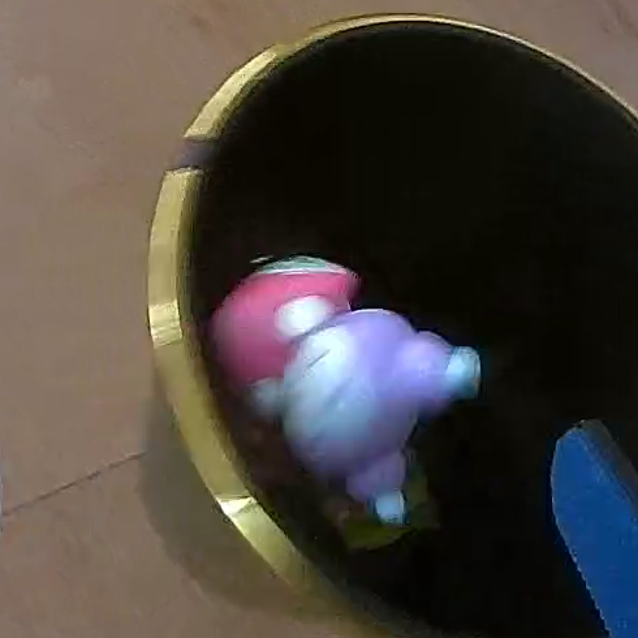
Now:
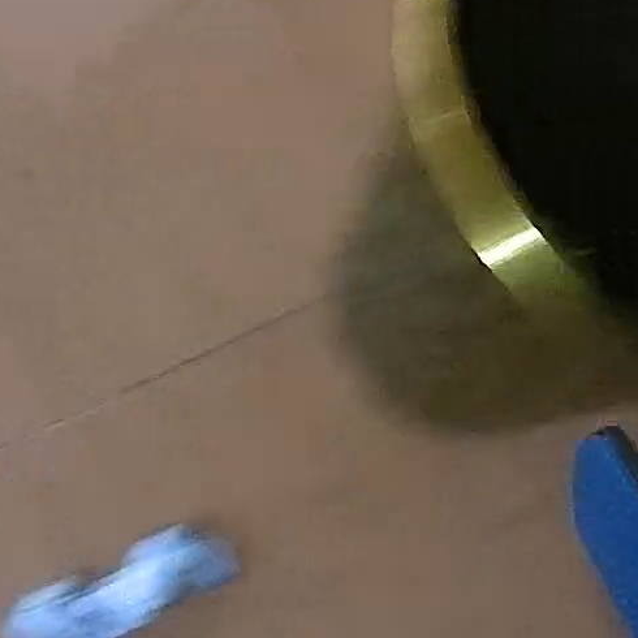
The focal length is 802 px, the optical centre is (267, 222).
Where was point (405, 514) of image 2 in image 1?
out of view
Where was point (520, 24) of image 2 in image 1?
[354, 169]
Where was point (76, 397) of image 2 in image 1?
out of view
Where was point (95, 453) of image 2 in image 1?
out of view
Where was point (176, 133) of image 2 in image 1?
out of view
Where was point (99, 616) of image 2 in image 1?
out of view
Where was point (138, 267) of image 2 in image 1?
out of view
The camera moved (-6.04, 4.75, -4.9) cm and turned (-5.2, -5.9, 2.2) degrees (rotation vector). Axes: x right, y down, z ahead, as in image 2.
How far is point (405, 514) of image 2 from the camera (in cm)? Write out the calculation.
Same point in image 1: out of view, so can't triangulate
Depth by eye ≈ 45.1 cm
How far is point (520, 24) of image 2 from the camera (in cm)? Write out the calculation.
Same point in image 1: (354, 169)
Lens distortion: too large to triangulate
Depth by eye ≈ 41.0 cm
